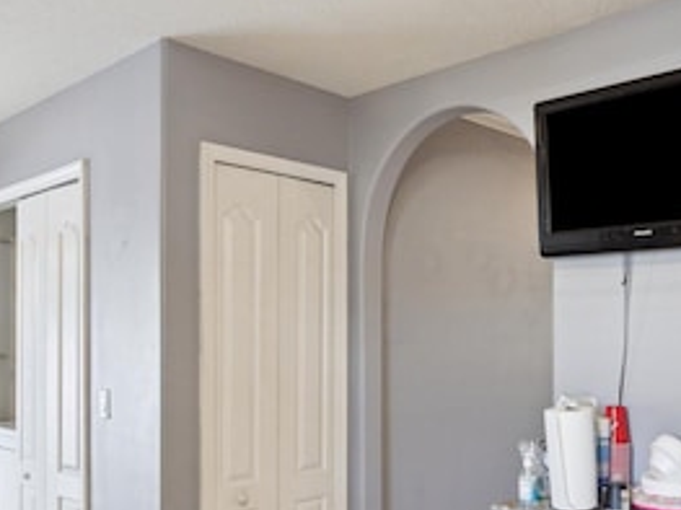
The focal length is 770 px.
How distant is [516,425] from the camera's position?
429cm

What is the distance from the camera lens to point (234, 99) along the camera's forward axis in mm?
3347

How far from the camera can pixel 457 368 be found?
4.01 m

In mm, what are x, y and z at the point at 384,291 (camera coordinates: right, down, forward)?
(229, 184, 3752)

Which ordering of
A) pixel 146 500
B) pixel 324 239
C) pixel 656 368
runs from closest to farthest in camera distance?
pixel 656 368 < pixel 146 500 < pixel 324 239

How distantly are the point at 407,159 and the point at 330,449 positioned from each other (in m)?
1.38

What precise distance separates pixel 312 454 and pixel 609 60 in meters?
2.04

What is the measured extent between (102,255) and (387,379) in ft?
4.44

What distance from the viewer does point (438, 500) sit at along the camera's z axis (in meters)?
3.86

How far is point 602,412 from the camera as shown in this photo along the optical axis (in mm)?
2503

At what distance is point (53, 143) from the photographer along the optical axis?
12.8 ft

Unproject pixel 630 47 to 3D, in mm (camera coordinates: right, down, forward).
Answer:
(1000, -705, 2611)

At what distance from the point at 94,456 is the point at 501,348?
213 centimetres

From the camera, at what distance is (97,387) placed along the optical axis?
3382mm

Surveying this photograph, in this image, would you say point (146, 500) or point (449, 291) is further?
point (449, 291)

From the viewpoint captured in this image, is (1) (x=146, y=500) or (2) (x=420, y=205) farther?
(2) (x=420, y=205)

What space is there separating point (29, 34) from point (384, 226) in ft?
5.20

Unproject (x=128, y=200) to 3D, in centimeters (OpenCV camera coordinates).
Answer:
(-81, -20, 327)

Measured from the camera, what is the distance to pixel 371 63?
10.8 ft

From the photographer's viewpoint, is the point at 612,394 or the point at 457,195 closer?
the point at 612,394

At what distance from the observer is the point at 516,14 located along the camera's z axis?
108 inches

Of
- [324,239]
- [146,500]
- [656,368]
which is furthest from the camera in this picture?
[324,239]

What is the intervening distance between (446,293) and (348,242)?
2.30 ft
